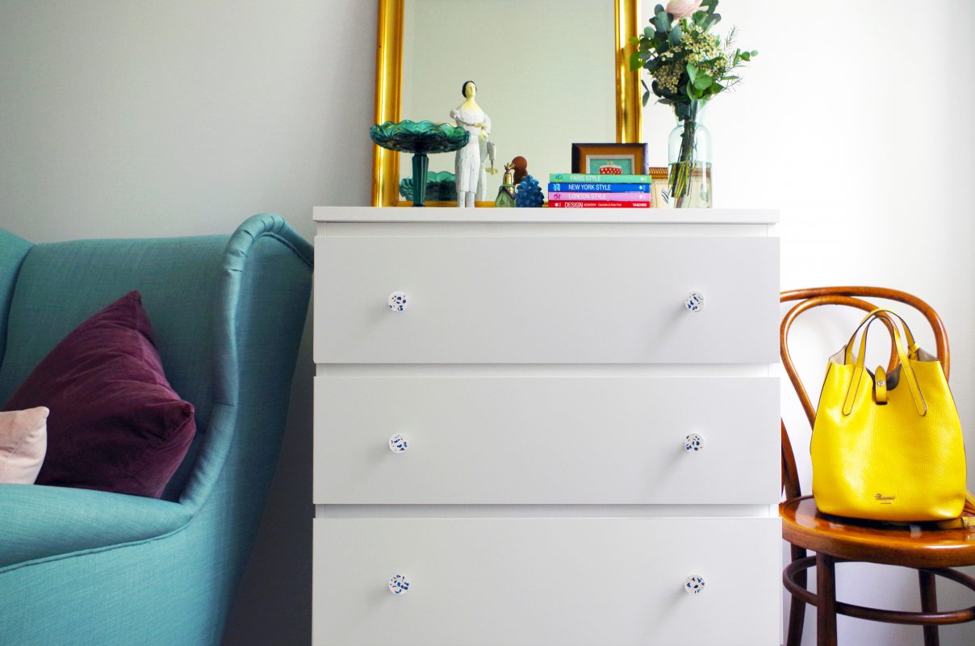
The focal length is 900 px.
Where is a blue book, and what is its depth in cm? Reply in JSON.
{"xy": [598, 187], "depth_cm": 160.4}
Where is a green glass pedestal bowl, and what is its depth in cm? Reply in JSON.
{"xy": [420, 145], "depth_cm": 166.9}
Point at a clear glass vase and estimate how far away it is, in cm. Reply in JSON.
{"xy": [689, 161], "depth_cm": 172.2}
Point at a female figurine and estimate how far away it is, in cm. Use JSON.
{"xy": [473, 148], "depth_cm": 175.8}
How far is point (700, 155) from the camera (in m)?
1.76
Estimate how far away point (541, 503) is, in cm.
146.7
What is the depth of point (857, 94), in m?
2.02
